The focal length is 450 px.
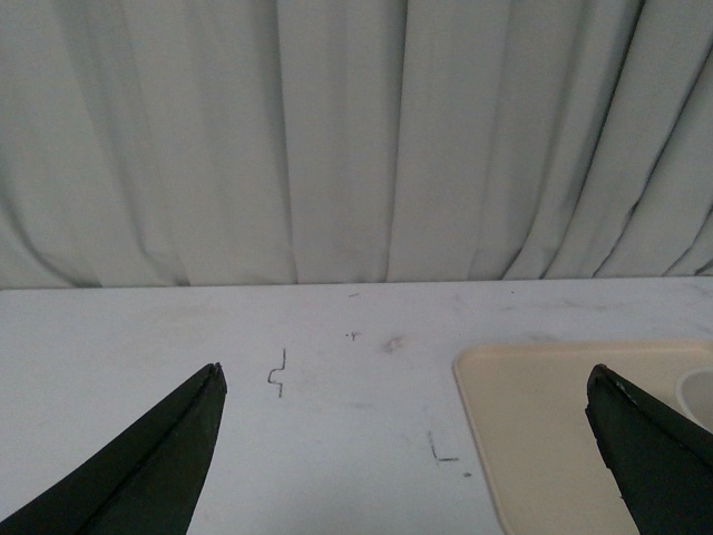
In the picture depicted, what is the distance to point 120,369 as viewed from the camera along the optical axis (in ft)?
1.520

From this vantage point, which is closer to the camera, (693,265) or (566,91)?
(566,91)

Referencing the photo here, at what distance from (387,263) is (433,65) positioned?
0.811 feet

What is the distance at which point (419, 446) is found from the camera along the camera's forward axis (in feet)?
1.256

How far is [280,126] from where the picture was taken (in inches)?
18.60

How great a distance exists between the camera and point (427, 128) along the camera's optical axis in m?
0.471

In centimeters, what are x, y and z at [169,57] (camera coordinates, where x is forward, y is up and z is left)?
(42.0, 20.6, 17.7)

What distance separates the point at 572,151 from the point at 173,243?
487 millimetres

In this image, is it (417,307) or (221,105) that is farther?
(417,307)

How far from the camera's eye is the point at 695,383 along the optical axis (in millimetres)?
416

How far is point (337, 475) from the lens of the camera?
35.8 centimetres

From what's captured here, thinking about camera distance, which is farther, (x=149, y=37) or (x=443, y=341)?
(x=443, y=341)

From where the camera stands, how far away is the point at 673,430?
7.7cm

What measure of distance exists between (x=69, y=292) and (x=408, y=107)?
1.622ft

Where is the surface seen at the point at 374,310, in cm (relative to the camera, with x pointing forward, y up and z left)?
(55.3, -4.5, -2.3)

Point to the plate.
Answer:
[557,424]

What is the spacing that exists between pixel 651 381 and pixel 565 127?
28.1 centimetres

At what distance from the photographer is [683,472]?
74 mm
